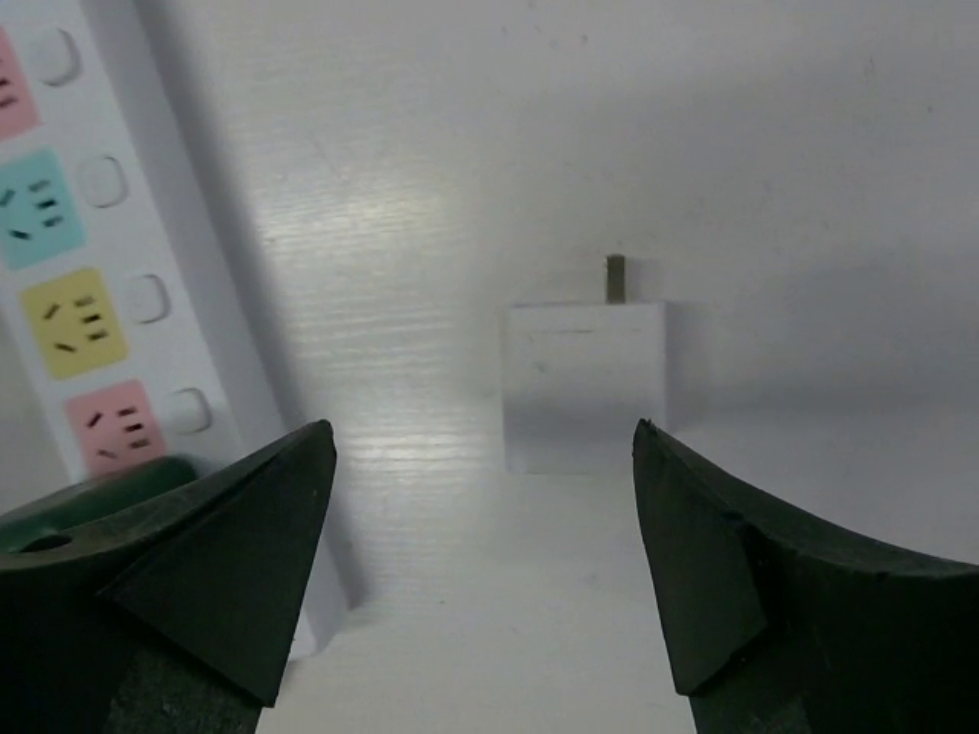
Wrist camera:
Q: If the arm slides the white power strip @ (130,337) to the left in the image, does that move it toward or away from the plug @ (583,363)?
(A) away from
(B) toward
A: A
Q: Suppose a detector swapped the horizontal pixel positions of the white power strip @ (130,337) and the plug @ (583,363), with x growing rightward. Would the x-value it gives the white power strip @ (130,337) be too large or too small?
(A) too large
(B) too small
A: A
